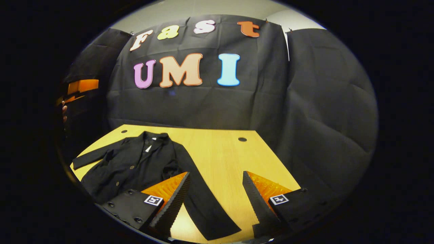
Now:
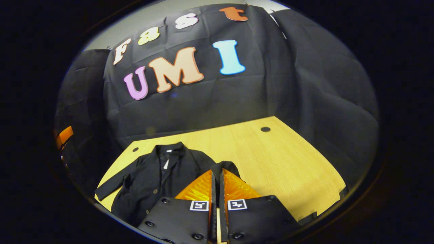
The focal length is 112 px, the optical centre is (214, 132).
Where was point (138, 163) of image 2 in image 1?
[124, 142]
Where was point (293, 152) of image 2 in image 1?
[258, 159]
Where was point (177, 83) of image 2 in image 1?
[178, 82]
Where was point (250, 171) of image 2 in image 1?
[212, 165]
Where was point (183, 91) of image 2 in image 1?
[181, 91]
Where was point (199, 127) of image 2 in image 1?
[186, 126]
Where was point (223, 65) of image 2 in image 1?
[221, 76]
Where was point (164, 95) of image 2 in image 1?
[164, 90]
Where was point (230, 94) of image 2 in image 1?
[219, 103]
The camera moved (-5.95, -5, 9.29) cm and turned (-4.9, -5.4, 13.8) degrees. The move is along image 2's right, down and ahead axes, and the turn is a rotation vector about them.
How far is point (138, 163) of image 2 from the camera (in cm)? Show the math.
In image 1: (124, 142)
Lens distortion: too large to triangulate
Estimated depth: about 48.7 cm
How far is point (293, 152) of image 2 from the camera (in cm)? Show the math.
In image 1: (258, 159)
Lens distortion: too large to triangulate
Estimated depth: about 37.5 cm
